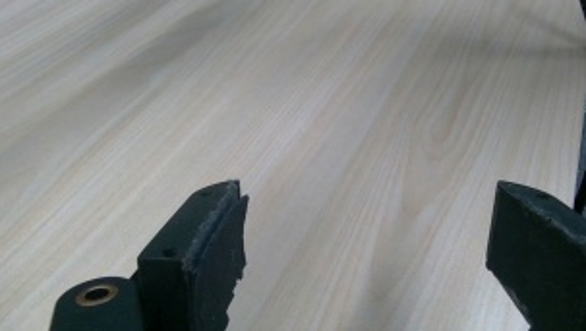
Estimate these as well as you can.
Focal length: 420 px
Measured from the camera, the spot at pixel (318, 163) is 0.21 m away.
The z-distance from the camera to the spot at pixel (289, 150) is 0.21 m.
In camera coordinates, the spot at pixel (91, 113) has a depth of 0.23 m.
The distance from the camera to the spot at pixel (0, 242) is 0.18 m.
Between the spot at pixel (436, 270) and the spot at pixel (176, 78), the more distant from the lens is the spot at pixel (176, 78).
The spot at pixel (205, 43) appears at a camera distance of 0.27 m.
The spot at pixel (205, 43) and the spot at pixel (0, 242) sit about 0.16 m from each other.
